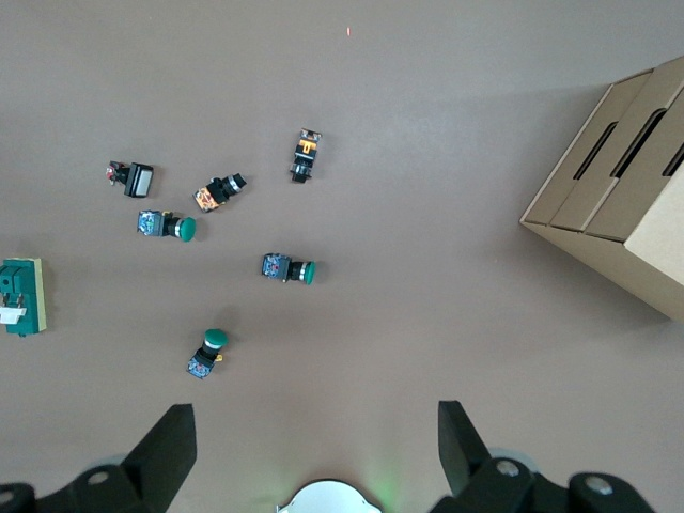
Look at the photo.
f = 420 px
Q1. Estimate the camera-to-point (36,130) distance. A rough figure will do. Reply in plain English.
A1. It's roughly 63 cm from the lens.

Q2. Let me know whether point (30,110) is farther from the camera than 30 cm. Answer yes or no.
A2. yes

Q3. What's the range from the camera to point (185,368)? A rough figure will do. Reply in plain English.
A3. About 70 cm from the camera.

